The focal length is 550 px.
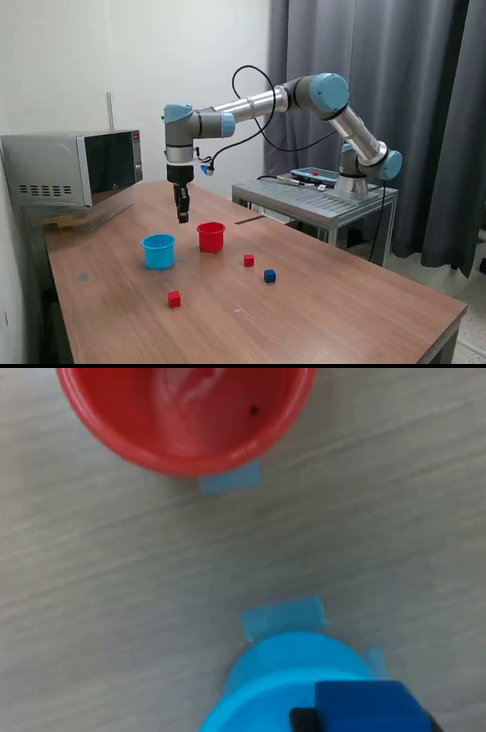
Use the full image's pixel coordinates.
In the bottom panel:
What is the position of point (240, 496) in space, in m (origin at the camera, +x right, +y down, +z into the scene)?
(-0.002, -0.027, 0.281)

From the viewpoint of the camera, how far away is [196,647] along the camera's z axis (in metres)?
0.30

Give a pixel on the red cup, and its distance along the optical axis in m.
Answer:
(185, 401), 0.269 m

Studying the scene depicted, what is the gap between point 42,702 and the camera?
30.7cm

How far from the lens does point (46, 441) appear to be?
28.1cm

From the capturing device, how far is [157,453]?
0.682 ft

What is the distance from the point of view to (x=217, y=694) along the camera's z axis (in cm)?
30.1

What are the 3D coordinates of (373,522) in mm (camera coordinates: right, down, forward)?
(67, -14, 281)

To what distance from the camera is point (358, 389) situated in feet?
0.88

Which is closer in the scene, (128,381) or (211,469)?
(211,469)

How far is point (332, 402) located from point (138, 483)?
0.10m

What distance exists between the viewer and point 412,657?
0.960 feet

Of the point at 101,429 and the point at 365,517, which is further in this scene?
the point at 365,517

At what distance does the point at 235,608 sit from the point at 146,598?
4.8 centimetres

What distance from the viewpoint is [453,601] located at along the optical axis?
11.26 inches

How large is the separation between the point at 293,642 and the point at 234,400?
12.2 cm

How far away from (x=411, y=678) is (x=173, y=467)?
17.7 cm

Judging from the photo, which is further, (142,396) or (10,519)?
(10,519)
